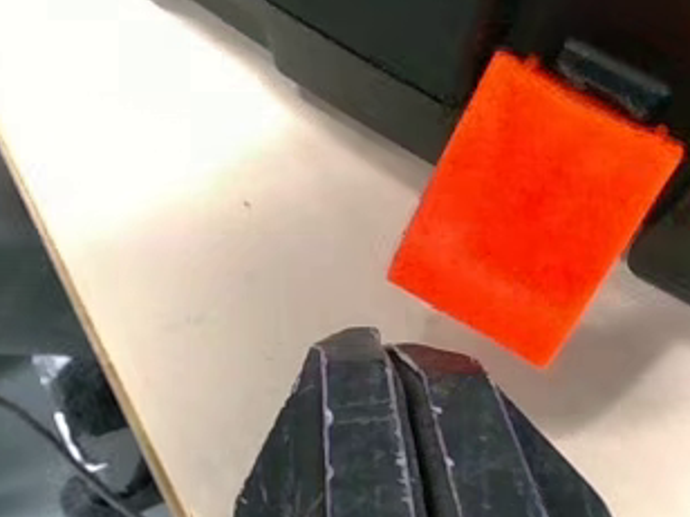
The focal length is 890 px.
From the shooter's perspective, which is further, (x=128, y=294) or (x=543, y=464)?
(x=128, y=294)

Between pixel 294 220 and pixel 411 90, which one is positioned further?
pixel 294 220

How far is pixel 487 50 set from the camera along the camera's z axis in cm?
12.9

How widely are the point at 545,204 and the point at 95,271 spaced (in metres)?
0.09

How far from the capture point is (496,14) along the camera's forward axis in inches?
4.85

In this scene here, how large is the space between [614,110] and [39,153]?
0.11 m

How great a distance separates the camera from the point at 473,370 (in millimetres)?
85

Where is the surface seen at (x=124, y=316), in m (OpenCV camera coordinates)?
(-0.040, 0.011, 0.162)

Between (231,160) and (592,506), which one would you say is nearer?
(592,506)

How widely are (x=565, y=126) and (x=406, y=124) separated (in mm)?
43

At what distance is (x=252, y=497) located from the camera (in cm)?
7.1

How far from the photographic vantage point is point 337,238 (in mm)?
167

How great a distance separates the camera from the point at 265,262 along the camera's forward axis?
0.543 ft

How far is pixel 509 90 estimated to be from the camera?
0.11 m

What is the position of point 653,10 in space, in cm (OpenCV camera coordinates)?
(3.8, -3.1, 11.4)

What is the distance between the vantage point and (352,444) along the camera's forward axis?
7.1 centimetres

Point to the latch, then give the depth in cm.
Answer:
(536, 209), 11.5 cm

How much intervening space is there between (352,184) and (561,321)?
6.6cm
